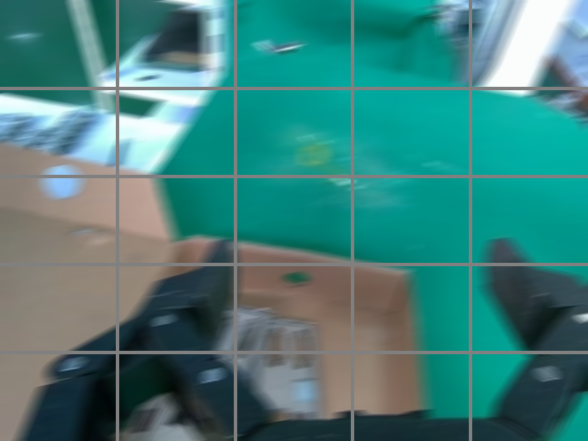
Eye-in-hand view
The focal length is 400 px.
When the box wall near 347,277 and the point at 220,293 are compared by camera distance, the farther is the box wall near 347,277.
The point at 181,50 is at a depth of 163.7 centimeters.
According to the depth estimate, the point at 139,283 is 27.6 centimeters from the camera.
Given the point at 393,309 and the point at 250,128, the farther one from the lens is the point at 250,128.
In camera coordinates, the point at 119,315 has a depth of 25.7 centimeters.
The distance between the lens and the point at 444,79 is 110.0 centimeters.
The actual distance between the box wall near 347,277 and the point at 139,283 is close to 15.0 centimeters.
